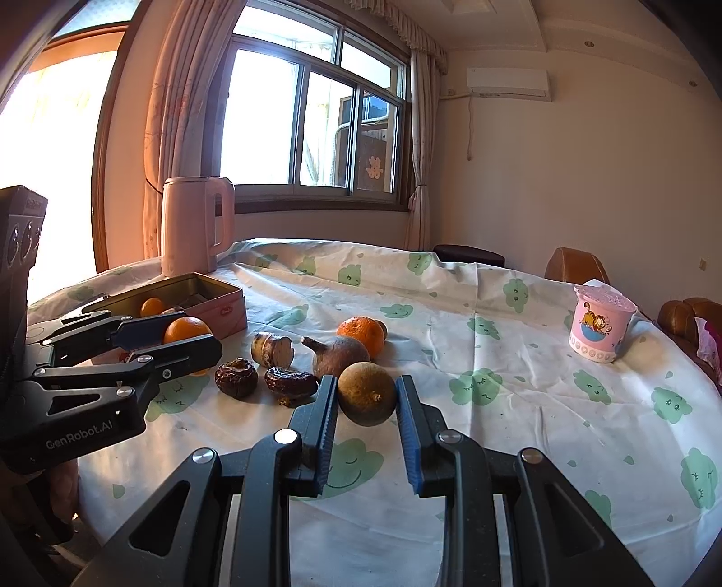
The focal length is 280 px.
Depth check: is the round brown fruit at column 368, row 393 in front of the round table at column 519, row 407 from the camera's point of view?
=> Yes
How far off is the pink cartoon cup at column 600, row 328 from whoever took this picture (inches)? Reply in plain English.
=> The camera is separated from the pink cartoon cup at column 600, row 328 by 10.2 inches.
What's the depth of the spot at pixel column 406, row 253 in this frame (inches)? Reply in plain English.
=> Relative to the camera, the spot at pixel column 406, row 253 sits at a depth of 19.5 inches.
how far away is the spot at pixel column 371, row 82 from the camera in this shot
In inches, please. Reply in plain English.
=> The depth of the spot at pixel column 371, row 82 is 63.9 inches.
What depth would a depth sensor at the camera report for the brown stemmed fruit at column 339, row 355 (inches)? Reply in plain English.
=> In camera coordinates, the brown stemmed fruit at column 339, row 355 has a depth of 7.9 inches.
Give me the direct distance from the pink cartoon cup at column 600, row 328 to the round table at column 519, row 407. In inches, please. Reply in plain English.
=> A straight line from the pink cartoon cup at column 600, row 328 to the round table at column 519, row 407 would be 7.5 inches long.
